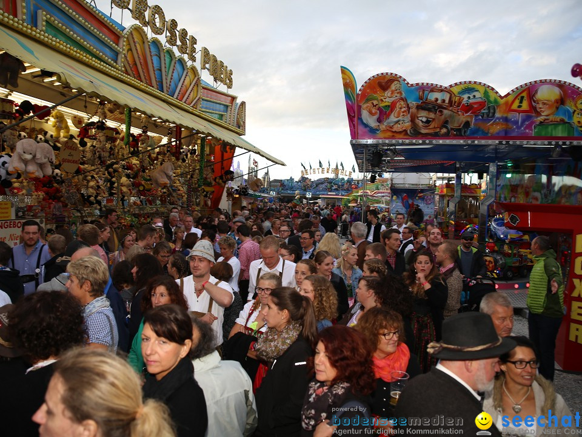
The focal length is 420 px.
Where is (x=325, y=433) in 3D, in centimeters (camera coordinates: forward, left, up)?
(211, -17, -107)

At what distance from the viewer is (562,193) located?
11754 millimetres

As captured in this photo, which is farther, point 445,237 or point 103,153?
point 445,237

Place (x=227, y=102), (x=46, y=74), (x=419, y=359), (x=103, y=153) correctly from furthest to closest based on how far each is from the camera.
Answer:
(x=227, y=102), (x=103, y=153), (x=46, y=74), (x=419, y=359)

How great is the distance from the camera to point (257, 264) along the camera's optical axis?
5.30 metres

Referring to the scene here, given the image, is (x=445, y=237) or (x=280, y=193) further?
(x=280, y=193)

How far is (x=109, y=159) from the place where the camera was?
401 inches

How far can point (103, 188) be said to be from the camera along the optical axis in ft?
31.8

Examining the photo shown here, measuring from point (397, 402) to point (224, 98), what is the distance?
47.6 feet

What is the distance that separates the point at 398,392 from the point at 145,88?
31.8 feet

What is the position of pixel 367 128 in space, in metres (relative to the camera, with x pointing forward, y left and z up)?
(10.21, -1.84, 2.17)

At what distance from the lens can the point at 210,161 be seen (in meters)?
16.3

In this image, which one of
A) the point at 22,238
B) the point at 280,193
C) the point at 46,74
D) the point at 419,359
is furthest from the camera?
the point at 280,193

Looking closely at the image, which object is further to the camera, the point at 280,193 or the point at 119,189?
the point at 280,193

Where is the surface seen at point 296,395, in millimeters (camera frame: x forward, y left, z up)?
(2535, -35, -1061)

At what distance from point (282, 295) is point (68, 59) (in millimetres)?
6807

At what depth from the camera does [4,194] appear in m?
6.98

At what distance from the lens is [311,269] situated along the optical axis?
180 inches

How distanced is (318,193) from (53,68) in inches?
2032

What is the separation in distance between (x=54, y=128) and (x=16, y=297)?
23.7 feet

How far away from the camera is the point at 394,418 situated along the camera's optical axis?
7.34 ft

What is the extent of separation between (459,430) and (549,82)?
1029 centimetres

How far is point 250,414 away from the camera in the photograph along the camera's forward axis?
2688mm
